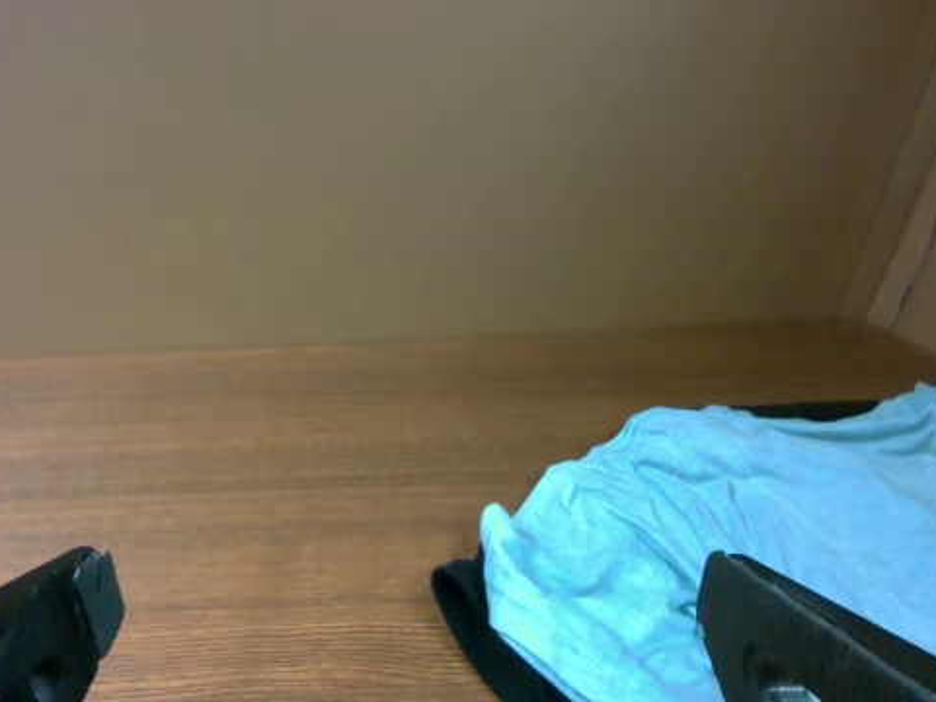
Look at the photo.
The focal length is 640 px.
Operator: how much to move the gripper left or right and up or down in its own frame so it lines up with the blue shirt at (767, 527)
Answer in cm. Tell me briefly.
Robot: Move the gripper 21.0 cm right and 17.9 cm down.
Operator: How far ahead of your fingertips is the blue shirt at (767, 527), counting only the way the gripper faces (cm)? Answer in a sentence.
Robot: Measured along the approach axis, the fingertips are short of the blue shirt at (767, 527) by 22.4 cm.
